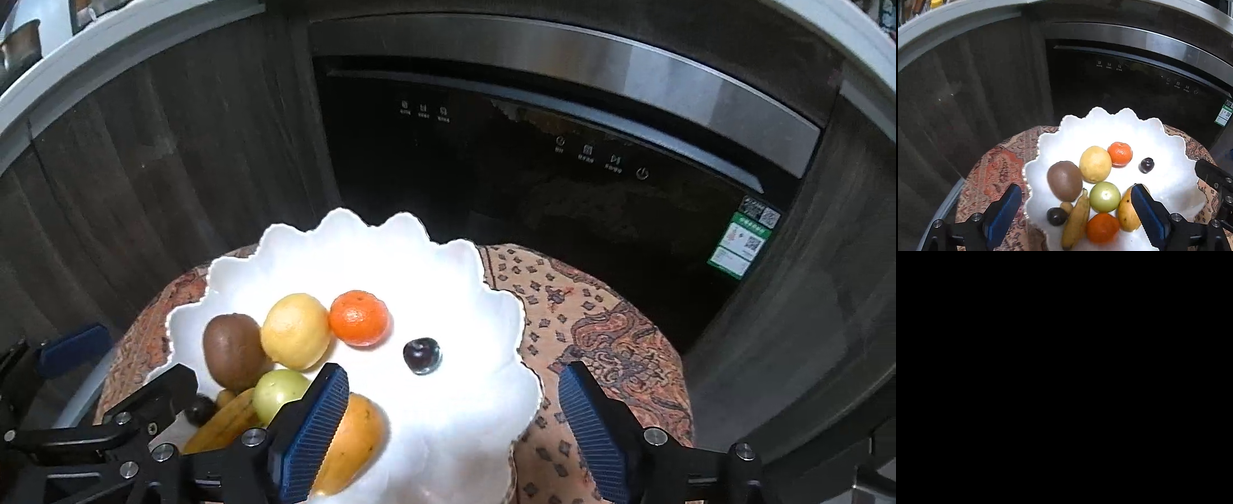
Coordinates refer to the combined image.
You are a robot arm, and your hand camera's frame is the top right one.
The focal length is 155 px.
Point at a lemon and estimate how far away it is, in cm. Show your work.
Pixel: (1095, 164)
Endpoints: (1080, 170), (1110, 158)
Span in the image = √((1110 − 1080)² + (170 − 158)²) = 32 px
Physical span ≈ 5.1 cm
Depth = focal length × physical span ÷ span in the image = 155 × 5.1 ÷ 32 = 24.7 cm
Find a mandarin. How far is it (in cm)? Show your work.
Pixel: (1120, 153)
Endpoints: (1116, 141), (1125, 165)
Span in the image = √((1125 − 1116)² + (165 − 141)²) = 26 px
Physical span ≈ 4.5 cm
Depth = focal length × physical span ÷ span in the image = 155 × 4.5 ÷ 26 = 26.8 cm
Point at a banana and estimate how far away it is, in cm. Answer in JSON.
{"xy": [1077, 222], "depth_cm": 18.5}
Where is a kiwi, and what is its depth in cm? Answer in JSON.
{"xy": [1064, 180], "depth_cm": 21.3}
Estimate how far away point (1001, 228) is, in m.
0.072
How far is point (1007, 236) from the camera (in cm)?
20.0
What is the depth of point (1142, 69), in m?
0.334
